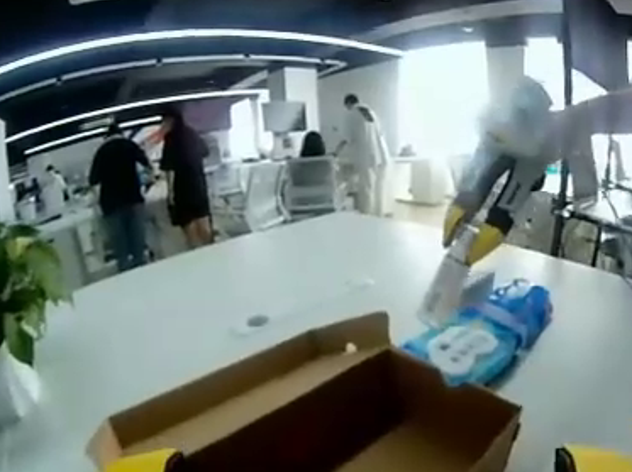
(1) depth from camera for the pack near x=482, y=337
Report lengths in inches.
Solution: 16.7 inches from the camera.
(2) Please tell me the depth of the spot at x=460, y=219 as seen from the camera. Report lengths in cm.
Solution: Close to 37.0 centimeters.
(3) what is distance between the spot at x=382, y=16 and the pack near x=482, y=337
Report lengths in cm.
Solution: Straight line: 507.0 centimeters.
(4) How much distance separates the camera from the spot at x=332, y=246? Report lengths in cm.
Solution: 100.1 centimeters or so.
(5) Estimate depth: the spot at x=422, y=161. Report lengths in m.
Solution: Depth: 4.661 meters.
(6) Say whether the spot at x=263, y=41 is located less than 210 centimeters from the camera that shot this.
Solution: No.
